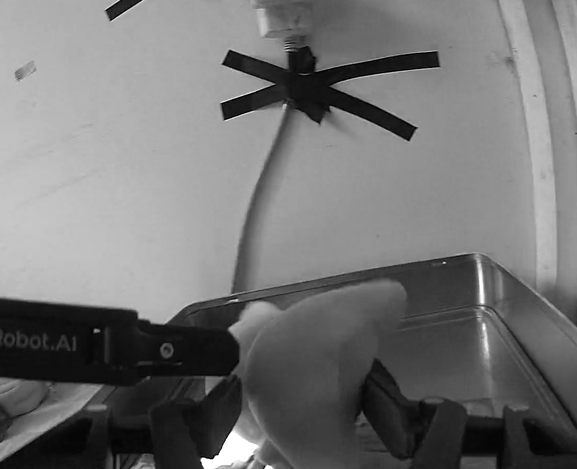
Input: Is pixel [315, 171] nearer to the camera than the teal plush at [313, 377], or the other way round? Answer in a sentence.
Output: Measured from the camera, the closer of the teal plush at [313, 377] and pixel [315, 171] is the teal plush at [313, 377].
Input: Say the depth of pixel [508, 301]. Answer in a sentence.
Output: Along the camera's viewing axis, pixel [508, 301] is 278 mm out.
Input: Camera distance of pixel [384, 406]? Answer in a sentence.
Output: The camera depth at pixel [384, 406] is 105 mm.
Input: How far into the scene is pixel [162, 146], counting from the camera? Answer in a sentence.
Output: The z-distance from the camera to pixel [162, 146] is 382 mm.
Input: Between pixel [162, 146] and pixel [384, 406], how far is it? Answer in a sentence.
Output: The estimated distance from pixel [162, 146] to pixel [384, 406] is 352 mm.
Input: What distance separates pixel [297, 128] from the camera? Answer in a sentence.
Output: The distance from the camera to pixel [297, 128] is 383 mm.
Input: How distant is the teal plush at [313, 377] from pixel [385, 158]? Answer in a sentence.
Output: Measured point to point, pixel [385, 158] and the teal plush at [313, 377] are 315 mm apart.
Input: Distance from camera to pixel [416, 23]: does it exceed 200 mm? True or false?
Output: True
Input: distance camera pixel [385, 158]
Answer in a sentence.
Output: Along the camera's viewing axis, pixel [385, 158] is 391 mm out.
